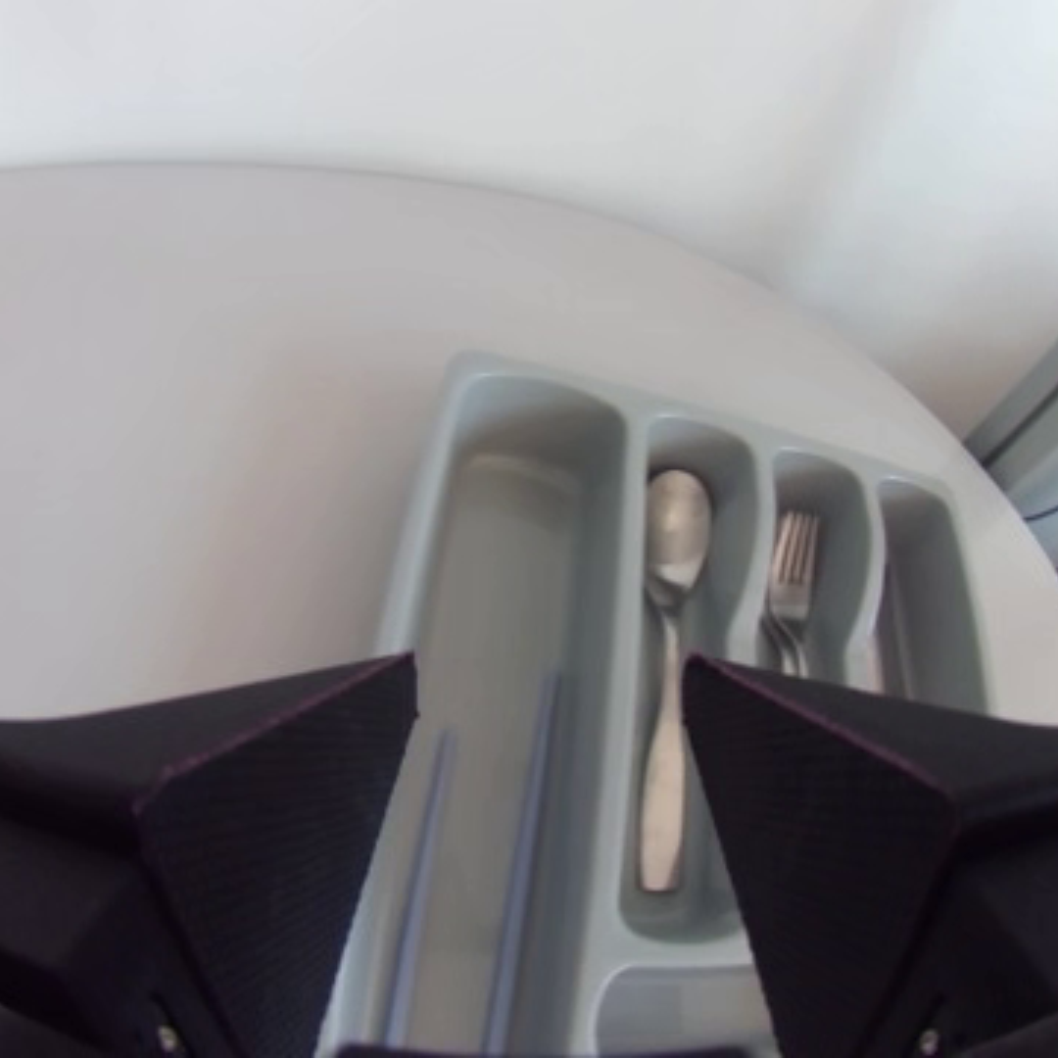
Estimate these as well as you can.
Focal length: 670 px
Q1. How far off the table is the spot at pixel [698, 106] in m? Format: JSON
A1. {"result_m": 0.107}

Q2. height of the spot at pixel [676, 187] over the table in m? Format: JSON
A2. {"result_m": 0.027}

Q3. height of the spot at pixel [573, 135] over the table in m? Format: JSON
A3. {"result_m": 0.053}

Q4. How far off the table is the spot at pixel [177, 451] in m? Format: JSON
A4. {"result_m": 0.000}

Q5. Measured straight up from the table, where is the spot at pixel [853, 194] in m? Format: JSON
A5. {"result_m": 0.075}

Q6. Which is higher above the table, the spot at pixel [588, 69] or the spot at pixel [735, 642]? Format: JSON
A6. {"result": "spot at pixel [588, 69]"}

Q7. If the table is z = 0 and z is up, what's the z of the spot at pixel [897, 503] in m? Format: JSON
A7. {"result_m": 0.046}

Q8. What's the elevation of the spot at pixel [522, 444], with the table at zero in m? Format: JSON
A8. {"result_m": 0.020}

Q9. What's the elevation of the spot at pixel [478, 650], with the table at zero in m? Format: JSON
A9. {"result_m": 0.000}

